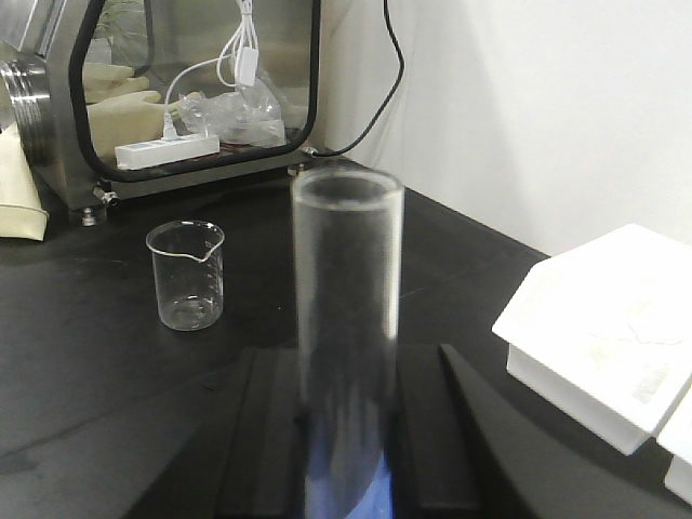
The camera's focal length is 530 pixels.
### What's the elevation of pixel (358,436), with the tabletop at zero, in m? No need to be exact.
0.29 meters

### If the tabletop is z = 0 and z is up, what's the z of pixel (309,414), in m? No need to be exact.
0.30 meters

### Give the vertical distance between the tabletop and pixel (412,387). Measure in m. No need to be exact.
0.30 meters

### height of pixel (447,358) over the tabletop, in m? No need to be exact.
0.30 meters

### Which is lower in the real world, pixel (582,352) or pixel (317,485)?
pixel (582,352)

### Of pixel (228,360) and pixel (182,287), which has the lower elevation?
pixel (228,360)

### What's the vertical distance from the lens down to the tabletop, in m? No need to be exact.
0.37 meters

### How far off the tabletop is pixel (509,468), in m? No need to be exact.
0.31 meters

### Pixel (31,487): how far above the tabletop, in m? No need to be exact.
0.00 meters

